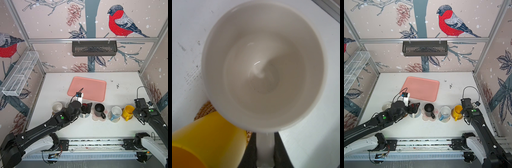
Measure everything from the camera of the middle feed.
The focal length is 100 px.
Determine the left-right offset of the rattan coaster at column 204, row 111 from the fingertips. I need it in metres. Measured sideways from the fingers, the position of the rattan coaster at column 204, row 111 is 0.103 m to the left.
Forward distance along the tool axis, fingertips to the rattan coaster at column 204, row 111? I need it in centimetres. Along the tool axis, the rattan coaster at column 204, row 111 sits beyond the tool tip by 7.0 cm.
